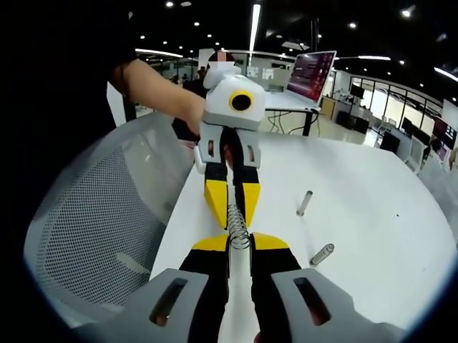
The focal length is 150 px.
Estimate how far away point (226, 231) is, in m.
0.24
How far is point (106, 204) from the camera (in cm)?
16.1
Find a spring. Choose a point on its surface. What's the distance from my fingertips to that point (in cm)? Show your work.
Where the fingertips would meet: at (239, 237), depth: about 12.5 cm
Spring: at (239, 235), depth: about 11.9 cm
Forward = object depth - fingertip depth = 11.9 - 12.5 = -0.6 cm
Right of the fingertips: about 0.0 cm
Down from the fingertips: about -0.6 cm
Straight-line distance = sqrt(forward^2 + right^2 + down^2) = sqrt((-0.6)^2 + 0.0^2 + (-0.6)^2) = 0.8 cm
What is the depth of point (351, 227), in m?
0.23
